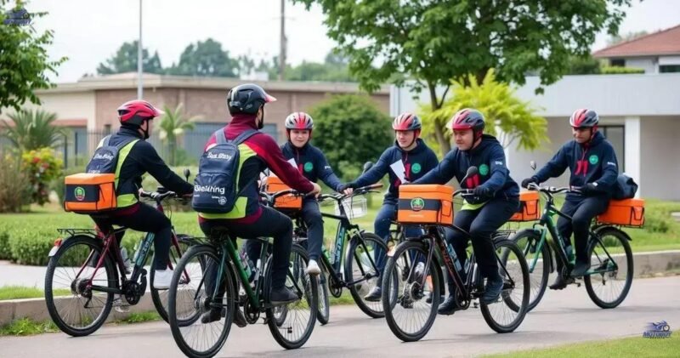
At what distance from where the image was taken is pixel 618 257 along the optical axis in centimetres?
1308

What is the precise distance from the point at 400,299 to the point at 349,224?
176cm

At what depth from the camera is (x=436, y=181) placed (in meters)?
10.7

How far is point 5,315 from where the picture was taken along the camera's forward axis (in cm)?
1059

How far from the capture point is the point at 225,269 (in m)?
8.75

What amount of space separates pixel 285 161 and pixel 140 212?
1.82m

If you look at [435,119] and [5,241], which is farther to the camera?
[435,119]

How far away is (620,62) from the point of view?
182ft

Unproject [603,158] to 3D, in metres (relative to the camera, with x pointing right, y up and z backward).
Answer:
(2.62, 0.20, -12.36)

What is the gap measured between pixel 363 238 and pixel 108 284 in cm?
251

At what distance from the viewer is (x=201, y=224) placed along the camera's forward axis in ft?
28.6

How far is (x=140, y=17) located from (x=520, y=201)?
4329 cm

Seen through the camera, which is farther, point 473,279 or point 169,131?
point 169,131

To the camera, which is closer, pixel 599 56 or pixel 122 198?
pixel 122 198

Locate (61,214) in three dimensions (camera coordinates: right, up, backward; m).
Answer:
(-5.42, -0.70, -24.17)

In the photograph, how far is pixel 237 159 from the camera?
8.61 metres

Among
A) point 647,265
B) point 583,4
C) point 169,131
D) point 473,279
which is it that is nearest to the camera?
point 473,279

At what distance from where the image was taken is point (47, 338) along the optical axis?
10.3 metres

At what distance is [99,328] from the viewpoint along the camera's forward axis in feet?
35.7

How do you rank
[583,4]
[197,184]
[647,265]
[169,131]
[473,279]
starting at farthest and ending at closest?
[169,131] → [583,4] → [647,265] → [473,279] → [197,184]

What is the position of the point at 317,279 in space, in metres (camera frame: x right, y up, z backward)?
(-0.18, -0.79, -9.72)

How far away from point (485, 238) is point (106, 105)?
155 ft

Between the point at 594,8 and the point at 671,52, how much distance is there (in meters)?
24.1
